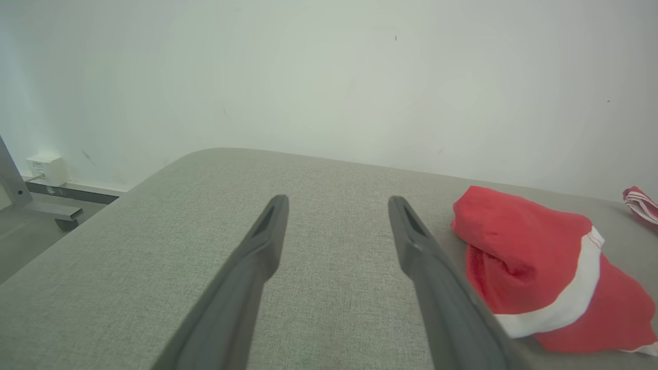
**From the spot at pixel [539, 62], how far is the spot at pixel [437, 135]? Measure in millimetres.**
280mm

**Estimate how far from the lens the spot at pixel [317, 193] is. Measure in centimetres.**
36.6cm

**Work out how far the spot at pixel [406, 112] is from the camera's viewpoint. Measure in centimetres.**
63.0cm

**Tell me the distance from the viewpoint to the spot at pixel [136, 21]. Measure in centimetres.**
56.9cm

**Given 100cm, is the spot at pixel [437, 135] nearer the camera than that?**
yes

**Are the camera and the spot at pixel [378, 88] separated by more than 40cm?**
yes

